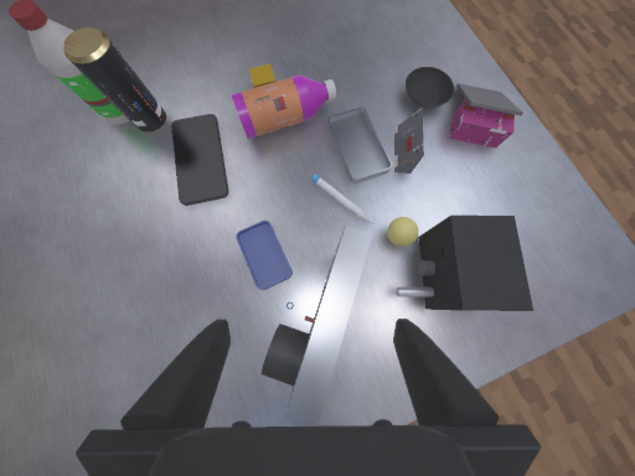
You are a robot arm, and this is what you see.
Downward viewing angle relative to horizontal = 75 deg
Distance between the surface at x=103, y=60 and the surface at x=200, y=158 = 15.0 cm
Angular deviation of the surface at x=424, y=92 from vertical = 90 deg
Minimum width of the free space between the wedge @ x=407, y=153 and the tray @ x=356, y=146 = 0.7 cm
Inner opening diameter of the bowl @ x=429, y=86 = 7.9 cm
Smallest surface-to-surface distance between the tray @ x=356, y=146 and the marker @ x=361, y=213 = 3.0 cm
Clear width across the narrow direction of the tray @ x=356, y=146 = 6.3 cm
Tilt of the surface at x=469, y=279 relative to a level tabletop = 0 deg
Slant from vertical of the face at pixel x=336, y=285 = 90 deg
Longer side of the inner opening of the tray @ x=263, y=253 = 8.9 cm
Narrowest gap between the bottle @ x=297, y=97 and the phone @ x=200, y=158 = 3.9 cm
